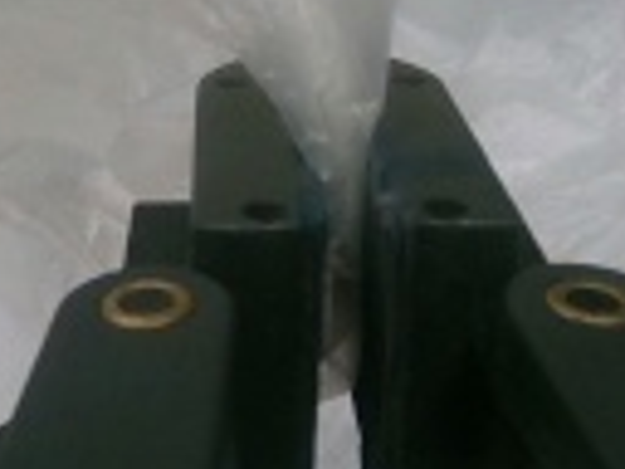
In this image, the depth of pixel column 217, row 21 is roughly 0.12 meters.
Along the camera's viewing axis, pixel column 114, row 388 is 0.07 meters out.
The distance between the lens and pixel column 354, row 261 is 0.10 meters.
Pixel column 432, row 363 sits 0.09 meters from the camera.
